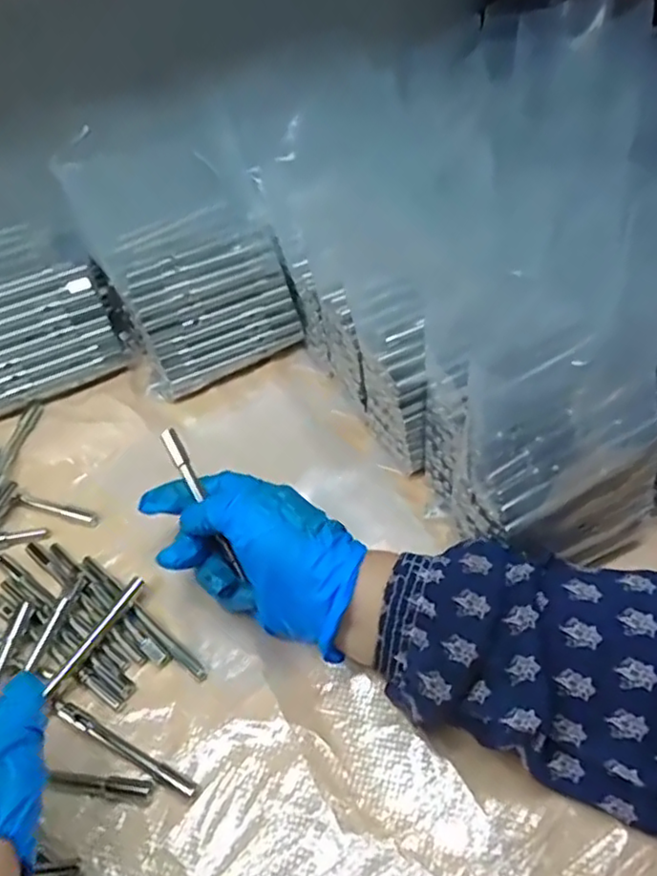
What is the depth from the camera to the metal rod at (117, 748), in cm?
33.8
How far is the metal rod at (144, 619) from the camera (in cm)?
38.3
